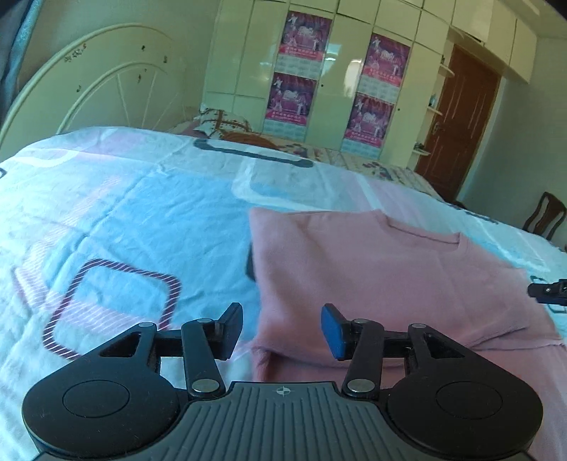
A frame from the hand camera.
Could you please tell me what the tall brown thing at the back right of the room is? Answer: It is a brown door.
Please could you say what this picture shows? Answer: It shows a black gripper in front of a pinkish cloth spread on a bed in a room with pale green cupboards.
Estimate the distance between the camera and the spot at pixel (434, 186). Answer in a sentence. Answer: From the lens, the spot at pixel (434, 186) is about 120.0 in away.
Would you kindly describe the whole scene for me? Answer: A bedroom is seen from above a bed covered with a blue and white patterned sheet, with a pinkish garment or cloth laid out on it. Black gripper fingers reach in along the bottom edge. Behind the bed are pale green cupboards with pink posters, a brown door and part of a dark chair.
camera to the bedspread seen at (124, 213) distance pls
Answer in a sentence. Answer: Relative to the camera, the bedspread seen at (124, 213) sits at a depth of 10.8 in.
Which is farther away in this picture, the spot at pixel (212, 295) or the spot at pixel (414, 199)? Answer in a sentence. Answer: Between the spot at pixel (212, 295) and the spot at pixel (414, 199), the greater distance from the camera belongs to the spot at pixel (414, 199).
Give the 3D distance separating the bedspread seen at (124, 213) and the spot at pixel (414, 199). Answer in a sentence. Answer: The vector from the bedspread seen at (124, 213) to the spot at pixel (414, 199) has a length of 20.9 in.
